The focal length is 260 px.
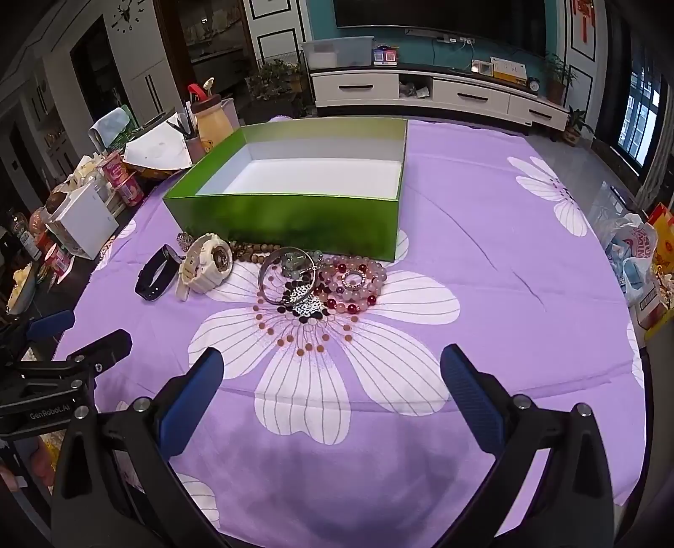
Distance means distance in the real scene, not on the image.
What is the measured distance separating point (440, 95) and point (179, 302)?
192.3cm

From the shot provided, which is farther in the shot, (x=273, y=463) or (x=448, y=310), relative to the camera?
(x=448, y=310)

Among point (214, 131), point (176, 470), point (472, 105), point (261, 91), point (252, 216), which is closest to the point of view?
point (176, 470)

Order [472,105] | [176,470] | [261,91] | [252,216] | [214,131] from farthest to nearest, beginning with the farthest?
[261,91]
[472,105]
[214,131]
[252,216]
[176,470]

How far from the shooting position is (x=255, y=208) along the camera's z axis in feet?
0.78

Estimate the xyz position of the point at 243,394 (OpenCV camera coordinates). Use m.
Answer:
(-0.073, 0.098, 0.187)

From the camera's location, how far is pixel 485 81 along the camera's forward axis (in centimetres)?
117.2

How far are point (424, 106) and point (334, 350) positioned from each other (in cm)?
189.2

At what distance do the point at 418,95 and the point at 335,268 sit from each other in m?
1.84

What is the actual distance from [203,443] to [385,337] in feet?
0.59

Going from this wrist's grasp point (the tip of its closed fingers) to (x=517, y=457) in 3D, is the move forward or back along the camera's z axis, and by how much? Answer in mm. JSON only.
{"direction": "back", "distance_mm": 89}

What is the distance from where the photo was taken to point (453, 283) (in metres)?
0.23

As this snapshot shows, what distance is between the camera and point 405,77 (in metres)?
1.38

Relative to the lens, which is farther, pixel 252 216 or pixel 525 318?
pixel 252 216

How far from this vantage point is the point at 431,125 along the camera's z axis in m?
0.46

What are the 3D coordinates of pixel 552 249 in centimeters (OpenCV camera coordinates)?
(26.9, -3.0, 23.3)

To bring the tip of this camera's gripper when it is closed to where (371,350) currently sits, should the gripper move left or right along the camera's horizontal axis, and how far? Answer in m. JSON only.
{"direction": "right", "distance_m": 0.030}

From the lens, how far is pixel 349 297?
22.8 centimetres

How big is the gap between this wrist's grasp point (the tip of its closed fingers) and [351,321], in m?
0.09

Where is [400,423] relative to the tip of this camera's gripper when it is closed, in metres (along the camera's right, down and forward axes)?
(0.047, 0.071, 0.032)

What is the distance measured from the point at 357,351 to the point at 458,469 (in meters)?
0.13

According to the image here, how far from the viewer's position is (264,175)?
1.259 feet

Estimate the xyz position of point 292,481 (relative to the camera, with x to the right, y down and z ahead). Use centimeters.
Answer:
(-2.9, 14.9, 14.1)

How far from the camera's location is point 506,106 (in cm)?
126.7

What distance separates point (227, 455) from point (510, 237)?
36.0 cm

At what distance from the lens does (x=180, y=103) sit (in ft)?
6.13

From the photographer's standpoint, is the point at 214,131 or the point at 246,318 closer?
the point at 246,318
